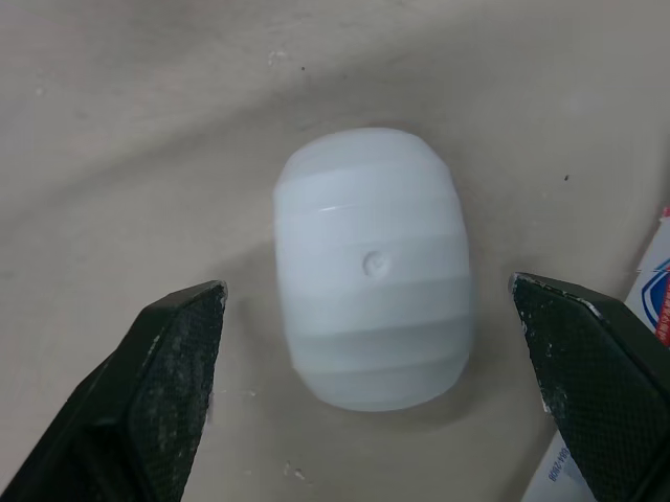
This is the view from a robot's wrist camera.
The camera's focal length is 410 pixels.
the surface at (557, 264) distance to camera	0.099 m.
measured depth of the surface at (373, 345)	0.079 m.
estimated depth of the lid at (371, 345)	0.079 m.
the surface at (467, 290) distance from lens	0.083 m.
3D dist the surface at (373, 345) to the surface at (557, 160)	0.066 m.
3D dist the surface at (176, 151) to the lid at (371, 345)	0.072 m.
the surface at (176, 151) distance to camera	0.108 m.
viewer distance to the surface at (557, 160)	0.101 m.
